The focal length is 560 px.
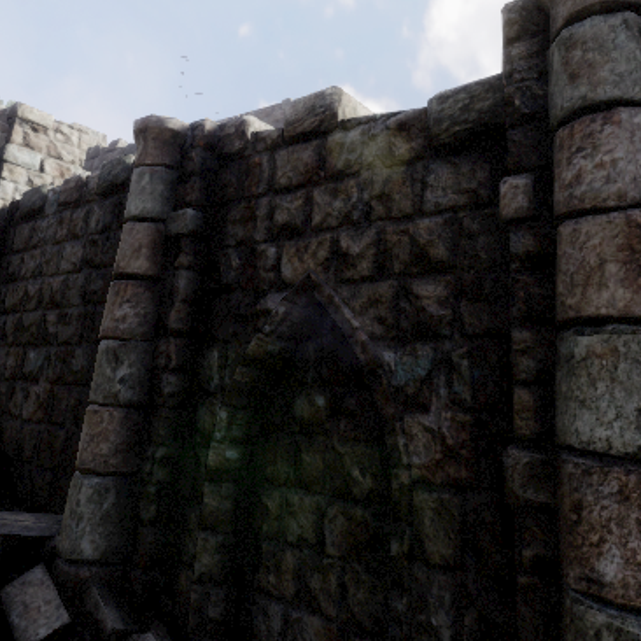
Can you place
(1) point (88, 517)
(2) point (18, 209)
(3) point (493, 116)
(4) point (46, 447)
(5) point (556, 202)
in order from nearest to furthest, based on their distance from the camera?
(5) point (556, 202) → (3) point (493, 116) → (1) point (88, 517) → (4) point (46, 447) → (2) point (18, 209)

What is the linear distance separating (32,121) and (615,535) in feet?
34.2

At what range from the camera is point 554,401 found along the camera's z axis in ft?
10.5

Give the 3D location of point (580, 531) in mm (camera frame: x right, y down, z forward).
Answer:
(1243, 975, 2802)

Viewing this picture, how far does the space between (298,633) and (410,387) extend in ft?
7.16

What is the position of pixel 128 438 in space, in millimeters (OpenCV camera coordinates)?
(-1775, 1043, 5608)

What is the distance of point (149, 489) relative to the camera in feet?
17.9

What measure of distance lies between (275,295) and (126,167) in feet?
11.1

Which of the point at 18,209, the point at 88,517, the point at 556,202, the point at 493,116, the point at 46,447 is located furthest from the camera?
the point at 18,209

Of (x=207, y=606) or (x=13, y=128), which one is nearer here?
(x=207, y=606)

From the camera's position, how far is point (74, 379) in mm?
7121

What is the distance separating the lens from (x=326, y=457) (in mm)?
4852

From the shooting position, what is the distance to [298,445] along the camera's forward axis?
16.6 ft

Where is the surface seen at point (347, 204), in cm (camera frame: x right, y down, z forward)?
(24, -102, 471)

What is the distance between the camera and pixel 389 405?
4180 millimetres

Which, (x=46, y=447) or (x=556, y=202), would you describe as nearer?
(x=556, y=202)

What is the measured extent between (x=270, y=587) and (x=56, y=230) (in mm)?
5742

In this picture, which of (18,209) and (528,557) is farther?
(18,209)

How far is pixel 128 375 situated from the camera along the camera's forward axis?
564 centimetres

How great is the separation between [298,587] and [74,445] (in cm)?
336

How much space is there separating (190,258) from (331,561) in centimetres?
302

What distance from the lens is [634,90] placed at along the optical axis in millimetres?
2859

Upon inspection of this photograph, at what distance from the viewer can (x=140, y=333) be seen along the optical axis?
5.72 m
